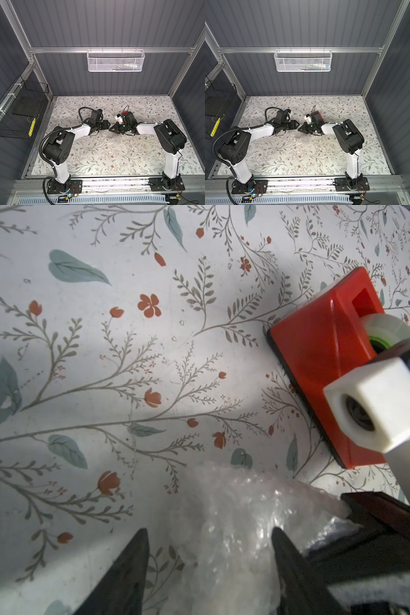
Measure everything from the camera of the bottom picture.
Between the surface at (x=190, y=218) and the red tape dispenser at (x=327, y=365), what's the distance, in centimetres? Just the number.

15.7

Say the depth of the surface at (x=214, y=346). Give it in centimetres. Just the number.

17.9

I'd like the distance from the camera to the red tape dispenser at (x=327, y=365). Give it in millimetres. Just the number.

180

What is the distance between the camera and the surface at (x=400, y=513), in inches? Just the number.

4.6

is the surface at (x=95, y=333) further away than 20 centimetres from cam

Nope

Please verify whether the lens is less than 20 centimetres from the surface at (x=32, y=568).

Yep

